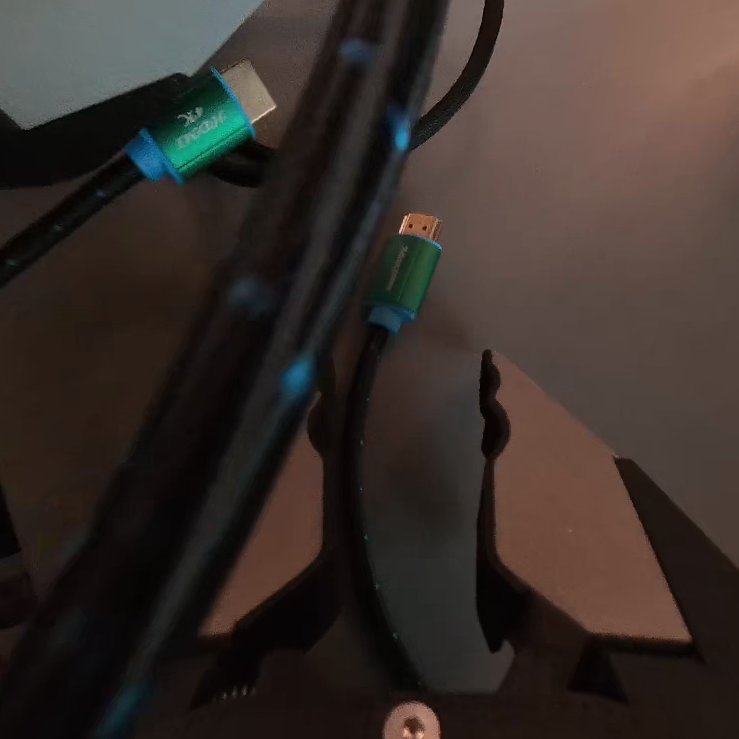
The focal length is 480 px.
Who is nearer to the camera, the surface at x=403, y=341 or the surface at x=532, y=729?
Answer:
The surface at x=532, y=729
10 cm: is the surface at x=226, y=656 farther than that from the camera?
Answer:
No
What depth does the camera see the surface at x=562, y=575 at in centimeters?
Answer:
6.6 cm
What depth does the camera see the surface at x=146, y=78 at in centimeters?
Answer:
11.2 cm
What's the depth of the surface at x=651, y=324 in this frame in centimeters?
Answer:
15.7 cm
Is the surface at x=637, y=204 less than 10 cm out from the lens?
Answer:
No
What's the length of the vector from the surface at x=146, y=78 to the surface at x=226, y=656 in centimeters?
Answer:
11.4 cm
